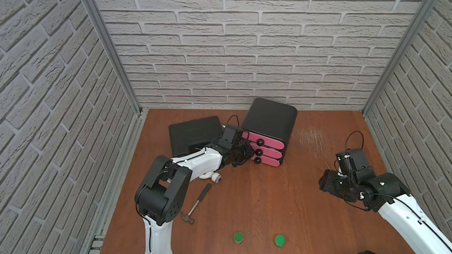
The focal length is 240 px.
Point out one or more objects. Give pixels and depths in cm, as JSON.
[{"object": "black plastic tool case", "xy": [189, 132], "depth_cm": 107.0}, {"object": "white pipe fitting brass thread", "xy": [216, 177], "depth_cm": 94.8}]
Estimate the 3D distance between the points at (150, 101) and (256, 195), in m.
0.731
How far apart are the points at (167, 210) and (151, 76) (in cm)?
78.7
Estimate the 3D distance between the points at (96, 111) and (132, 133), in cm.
28.9
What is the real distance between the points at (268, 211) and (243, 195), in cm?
11.4
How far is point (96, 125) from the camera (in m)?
0.910
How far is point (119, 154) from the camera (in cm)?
110.3
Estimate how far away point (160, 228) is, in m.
0.546
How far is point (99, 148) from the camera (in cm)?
94.4
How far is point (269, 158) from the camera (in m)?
0.972
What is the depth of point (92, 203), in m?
0.906
